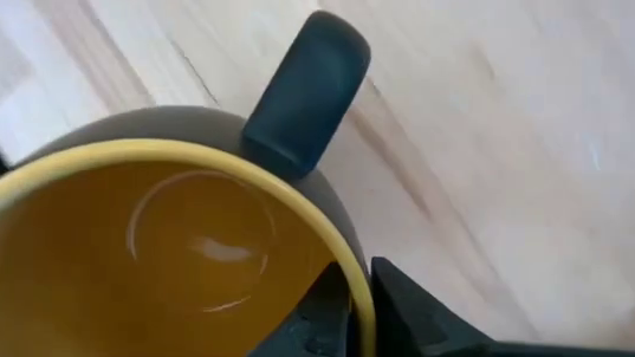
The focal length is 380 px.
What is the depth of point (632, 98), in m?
0.167
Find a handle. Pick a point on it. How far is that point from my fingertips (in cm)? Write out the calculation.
Where the fingertips would meet: pixel (354, 279), depth: about 10.9 cm
Handle: pixel (308, 96), depth: about 8.3 cm
Forward = object depth - fingertip depth = 8.3 - 10.9 = -2.6 cm
Right of the fingertips: about -1.2 cm
Down from the fingertips: about -4.4 cm
Distance = sqrt(forward^2 + right^2 + down^2) = sqrt((-2.6)^2 + (-1.2)^2 + (-4.4)^2) = 5.2 cm
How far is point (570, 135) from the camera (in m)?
0.172
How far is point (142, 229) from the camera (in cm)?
14.1
